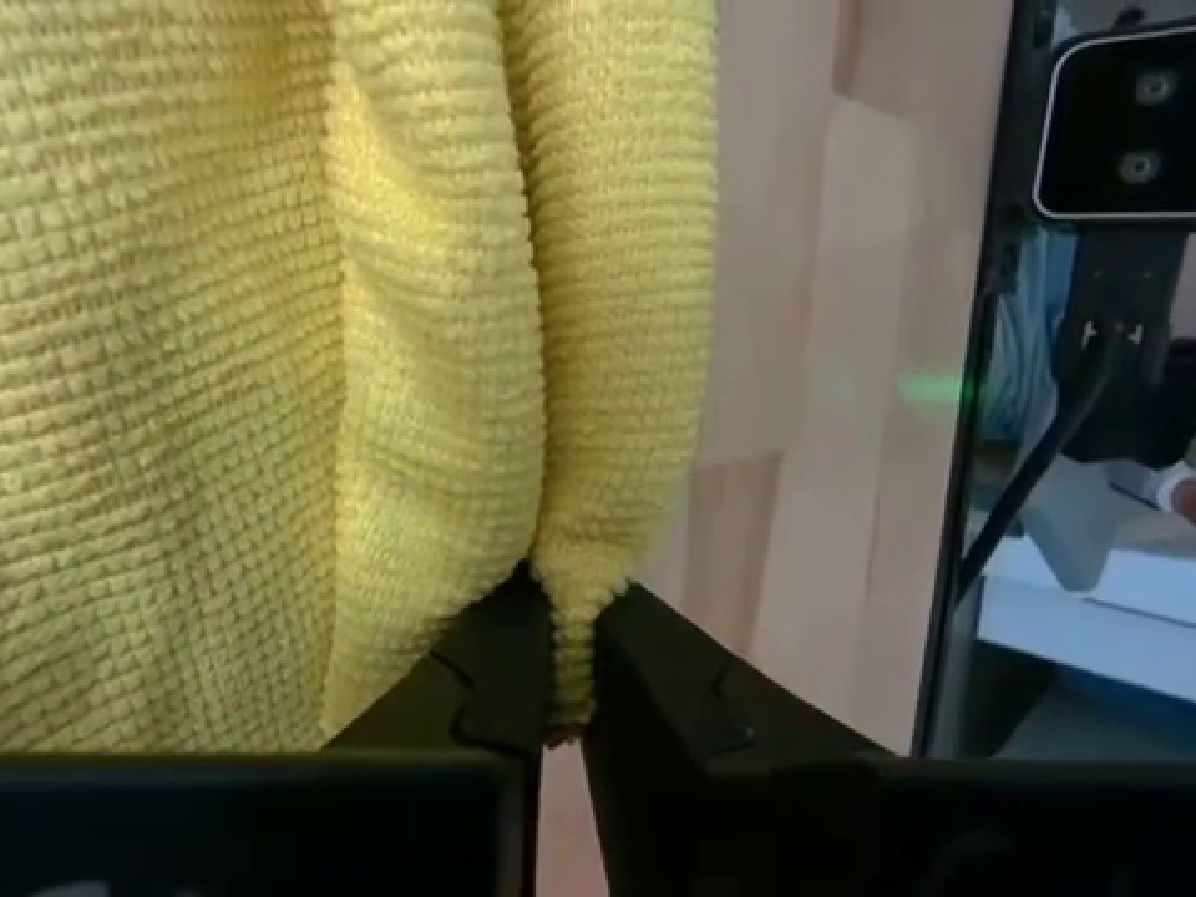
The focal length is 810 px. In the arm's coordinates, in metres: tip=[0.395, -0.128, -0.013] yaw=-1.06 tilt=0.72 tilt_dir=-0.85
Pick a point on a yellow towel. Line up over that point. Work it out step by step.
Yellow towel: pixel (205, 285)
Going straight down, the gripper lands at: (513, 573)
Error right in the picture ≈ -0.045 m
Error up in the picture ≈ 0.041 m
Picture right, in the arm's axes = (cos(yaw), sin(yaw)) = (cos(-1.06), sin(-1.06)) = (0.489, -0.872)
Picture up, in the arm's axes = (-sin(yaw), cos(yaw)) = (0.872, 0.489)
Move = error right × picture right + error up × picture up = -0.045 × (0.489, -0.872) + 0.041 × (0.872, 0.489) = (0.014, 0.059) m
Target = tip + move = (0.395, -0.128) + (0.014, 0.059) = (0.409, -0.069) m
Length of the move = √(0.014² + 0.059²) = 0.061 m
Lined up before moving (within 0.02 m)? 0.061 ≥ 0.02, so no
